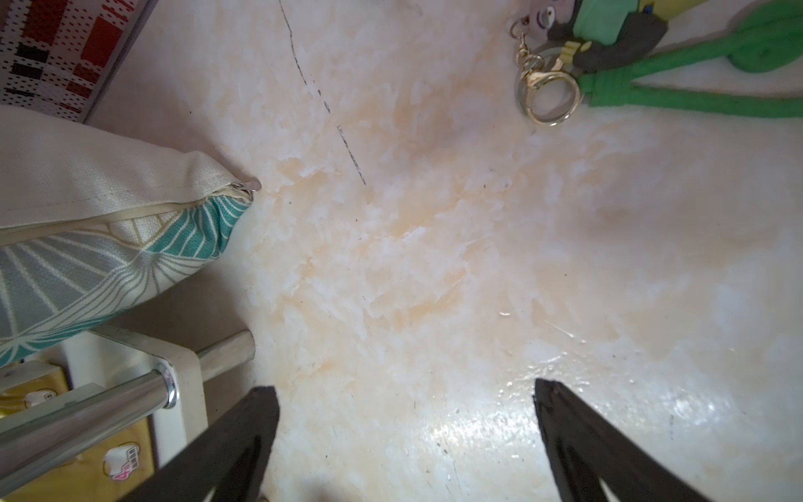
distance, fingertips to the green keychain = 14.6 centimeters
